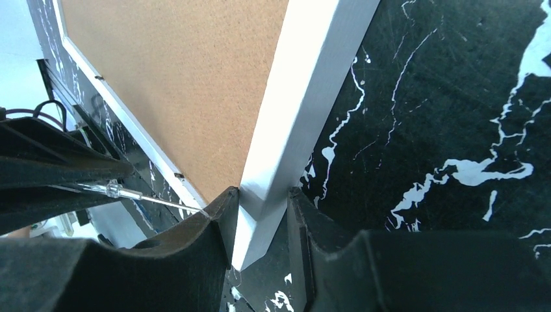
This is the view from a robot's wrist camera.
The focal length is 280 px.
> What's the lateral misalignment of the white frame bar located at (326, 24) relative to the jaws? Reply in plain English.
1.0 inches to the right, roughly.
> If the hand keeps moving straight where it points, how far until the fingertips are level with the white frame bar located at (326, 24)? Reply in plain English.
0.4 inches or so.
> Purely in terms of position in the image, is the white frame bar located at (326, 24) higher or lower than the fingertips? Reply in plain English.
The white frame bar located at (326, 24) is higher in the image.
